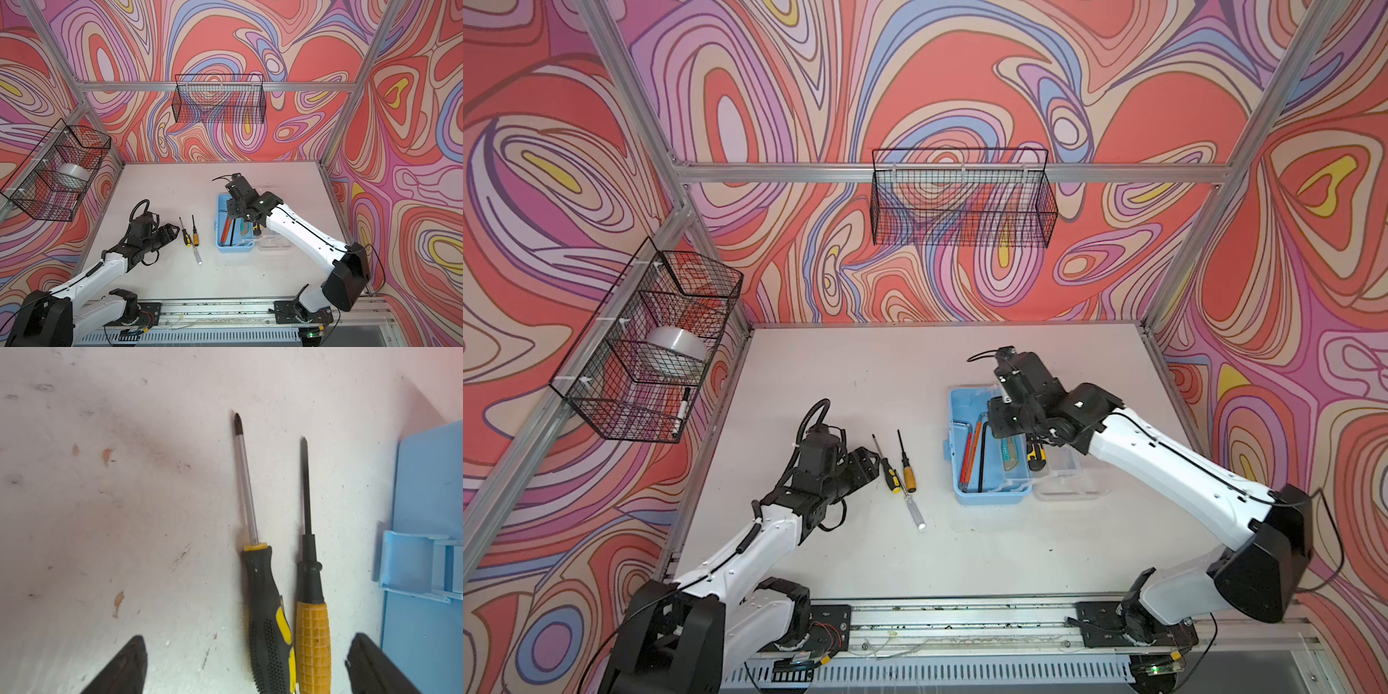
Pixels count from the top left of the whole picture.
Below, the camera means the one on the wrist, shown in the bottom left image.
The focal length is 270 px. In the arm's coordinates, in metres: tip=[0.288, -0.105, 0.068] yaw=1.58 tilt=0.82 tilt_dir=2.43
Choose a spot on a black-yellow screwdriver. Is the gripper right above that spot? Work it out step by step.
Black-yellow screwdriver: at (265, 617)
Spot straight below the gripper: (177, 612)
Offset right in the picture ≈ 0.043 m
Offset up in the picture ≈ -0.005 m
Picture right, in the arm's axes = (cos(yaw), sin(yaw)) = (cos(1.58), sin(1.58)) = (-0.009, 1.000)
Picture up, in the arm's axes = (-sin(yaw), cos(yaw)) = (-1.000, -0.009)
Move = offset right * picture right + offset up * picture up = 0.043 * (-0.009, 1.000) + (-0.005) * (-1.000, -0.009) = (0.005, 0.043) m
Goal = tip + move = (0.288, -0.105) + (0.005, 0.043) = (0.293, -0.062) m
Distance to move = sqrt(0.005^2 + 0.043^2) = 0.043 m
Lined up (within 0.02 m)? 0.043 >= 0.02, so no
